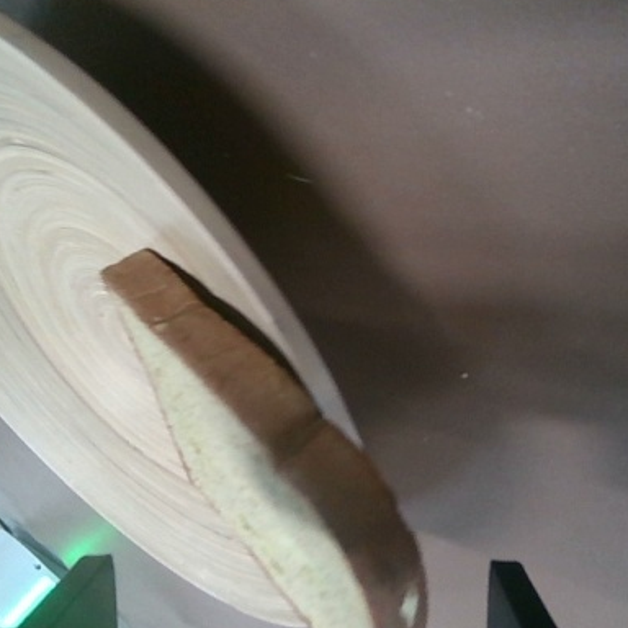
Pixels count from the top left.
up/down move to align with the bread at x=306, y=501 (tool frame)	Up: 1 inch
